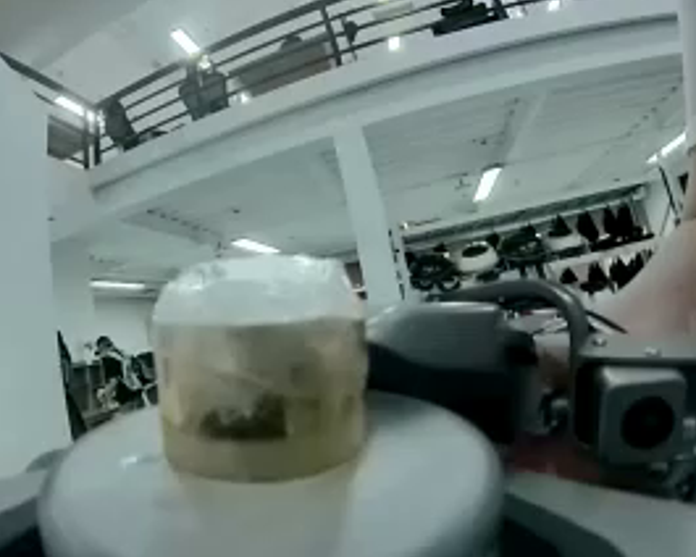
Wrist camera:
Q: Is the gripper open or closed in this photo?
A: It can't be told from this photo, because no gripper jaws can be clearly made out.
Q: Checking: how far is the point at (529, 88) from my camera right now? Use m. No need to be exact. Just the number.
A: 2.7
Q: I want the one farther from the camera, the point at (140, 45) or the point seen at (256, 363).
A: point at (140, 45)
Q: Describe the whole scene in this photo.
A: A wide, slightly blurry view from low down shows a see-through, yellowish object with a pale top in front of a rounded white surface, with grey and black equipment beside it. Behind is a bright, white-walled indoor space with ceiling lights and shelves of dark and white items. An upper level with a dark railing runs across the top.
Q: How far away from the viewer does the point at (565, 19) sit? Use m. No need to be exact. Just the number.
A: 2.5
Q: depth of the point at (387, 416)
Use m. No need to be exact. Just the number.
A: 0.1
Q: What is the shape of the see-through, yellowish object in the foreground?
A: Roughly cylindrical
